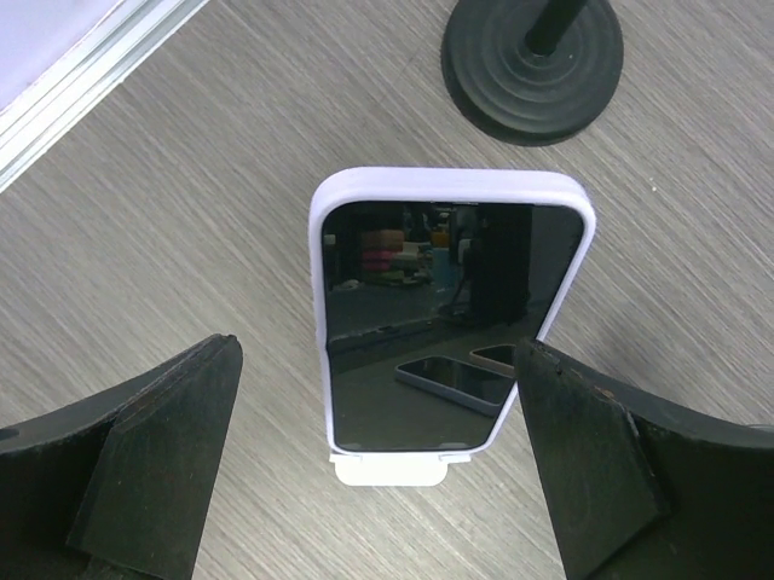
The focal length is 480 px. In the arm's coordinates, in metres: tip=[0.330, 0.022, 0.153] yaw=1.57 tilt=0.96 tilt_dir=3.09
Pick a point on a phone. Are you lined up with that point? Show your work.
Phone: at (479, 389)
Spot straight below the gripper: (376, 349)
Gap right in the picture ≈ 0.041 m
Gap up in the picture ≈ -0.016 m
Picture right, in the arm's axes = (cos(yaw), sin(yaw)) = (cos(1.57), sin(1.57)) = (0.001, 1.000)
Picture up, in the arm's axes = (-sin(yaw), cos(yaw)) = (-1.000, 0.001)
Move = gap right · picture right + gap up · picture up = 0.041 · (0.001, 1.000) + (-0.016) · (-1.000, 0.001) = (0.016, 0.041) m
Goal = tip + move = (0.330, 0.022) + (0.016, 0.041) = (0.346, 0.063) m
Length of the move = √(0.016² + 0.041²) = 0.044 m
Lined up (within 0.02 m)? 0.044 ≥ 0.02, so no
